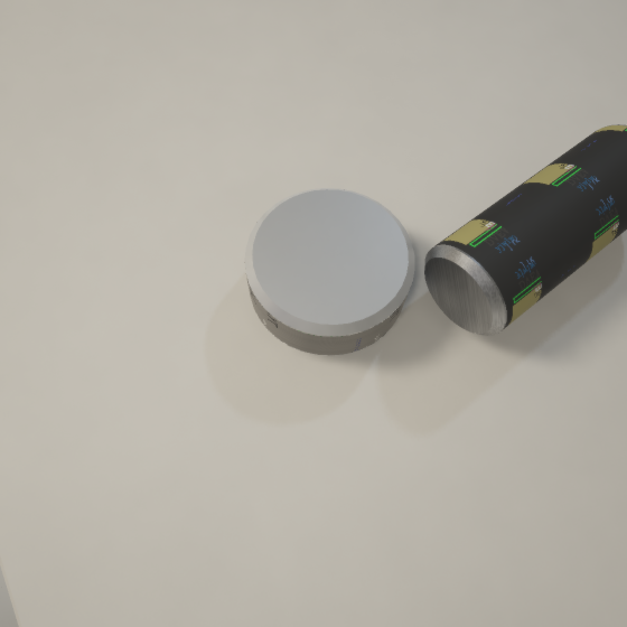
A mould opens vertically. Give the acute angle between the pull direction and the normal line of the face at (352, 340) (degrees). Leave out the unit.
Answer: 90
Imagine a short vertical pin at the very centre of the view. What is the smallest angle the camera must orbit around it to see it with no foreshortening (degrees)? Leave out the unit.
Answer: 65
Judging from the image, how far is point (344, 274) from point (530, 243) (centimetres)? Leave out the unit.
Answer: 8.7
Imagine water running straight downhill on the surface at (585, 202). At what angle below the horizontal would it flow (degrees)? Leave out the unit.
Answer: 14
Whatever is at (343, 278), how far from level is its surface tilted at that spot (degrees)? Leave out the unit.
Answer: 0
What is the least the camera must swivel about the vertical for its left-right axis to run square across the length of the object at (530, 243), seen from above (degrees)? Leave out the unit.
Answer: 49
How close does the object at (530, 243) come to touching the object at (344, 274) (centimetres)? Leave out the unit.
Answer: 0.6
